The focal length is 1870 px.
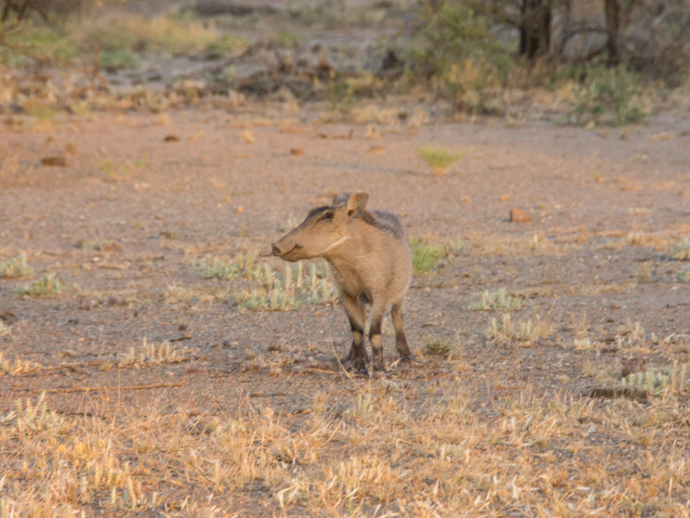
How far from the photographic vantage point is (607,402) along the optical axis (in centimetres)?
960

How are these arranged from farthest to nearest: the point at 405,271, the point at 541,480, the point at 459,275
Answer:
the point at 459,275 > the point at 405,271 > the point at 541,480

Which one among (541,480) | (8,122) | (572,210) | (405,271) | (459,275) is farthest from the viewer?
(8,122)

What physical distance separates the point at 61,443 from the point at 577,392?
2996 mm

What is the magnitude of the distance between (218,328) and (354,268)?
128 inches

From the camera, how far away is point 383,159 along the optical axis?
2836cm

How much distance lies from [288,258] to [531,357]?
2.31 metres

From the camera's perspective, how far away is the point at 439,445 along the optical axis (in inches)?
330

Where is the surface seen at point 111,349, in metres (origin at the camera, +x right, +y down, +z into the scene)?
(-1.54, 0.60, 12.33)

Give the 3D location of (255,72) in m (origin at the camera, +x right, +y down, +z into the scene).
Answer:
(-1.99, -4.12, 41.31)

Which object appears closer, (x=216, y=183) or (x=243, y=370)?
(x=243, y=370)

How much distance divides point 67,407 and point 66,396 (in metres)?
0.48

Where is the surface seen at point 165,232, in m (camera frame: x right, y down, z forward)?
(-1.96, -0.29, 20.40)

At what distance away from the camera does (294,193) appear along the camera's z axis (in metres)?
24.4

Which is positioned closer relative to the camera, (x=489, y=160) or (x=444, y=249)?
(x=444, y=249)

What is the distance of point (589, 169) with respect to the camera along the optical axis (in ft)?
88.8

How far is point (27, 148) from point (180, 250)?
10.5m

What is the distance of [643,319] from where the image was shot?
13.0 metres

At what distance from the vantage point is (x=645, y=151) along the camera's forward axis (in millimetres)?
29428

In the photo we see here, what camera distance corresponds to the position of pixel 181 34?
5715cm

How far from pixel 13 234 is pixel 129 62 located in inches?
1111

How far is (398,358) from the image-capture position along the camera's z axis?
37.2 feet
